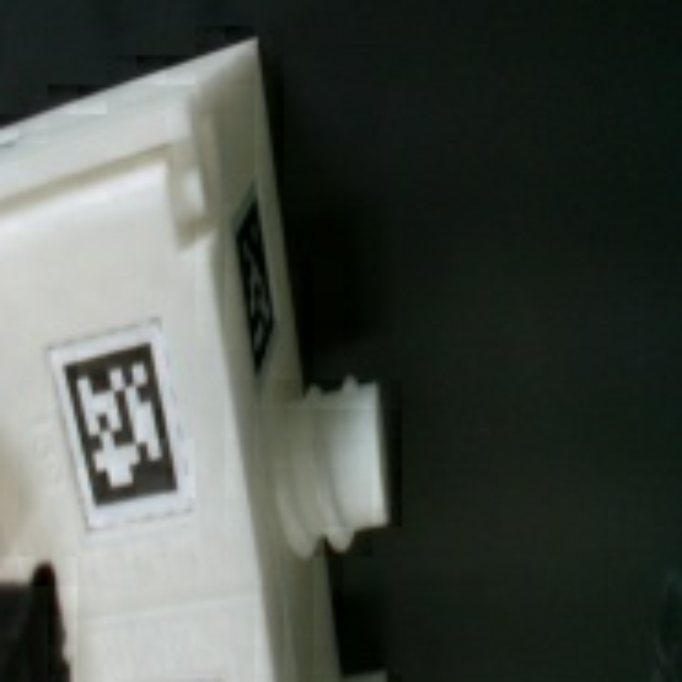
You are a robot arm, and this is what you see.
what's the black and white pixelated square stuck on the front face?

A fiducial marker tag

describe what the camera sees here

A white plastic housing with printed marker tags and a ridged, threaded-looking cylinder sticking out of its side, against a dark background.

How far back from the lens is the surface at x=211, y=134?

about 11.8 centimeters

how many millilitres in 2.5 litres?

2500 mL

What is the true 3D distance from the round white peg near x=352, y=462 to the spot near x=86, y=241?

about 6.6 centimeters

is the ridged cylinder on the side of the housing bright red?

No, it's white

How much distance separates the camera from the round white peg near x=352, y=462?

about 14.2 centimeters

